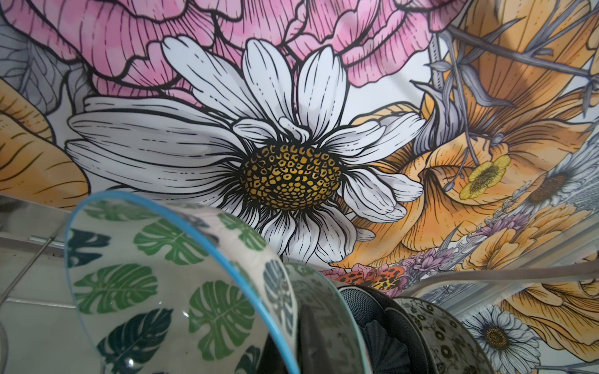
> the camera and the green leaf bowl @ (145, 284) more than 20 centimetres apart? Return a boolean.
false
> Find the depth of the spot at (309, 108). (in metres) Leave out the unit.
0.174
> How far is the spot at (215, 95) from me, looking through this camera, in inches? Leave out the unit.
6.1
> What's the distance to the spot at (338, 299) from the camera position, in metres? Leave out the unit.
0.114
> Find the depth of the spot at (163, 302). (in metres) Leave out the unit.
0.127
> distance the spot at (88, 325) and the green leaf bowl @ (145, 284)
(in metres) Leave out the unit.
0.028
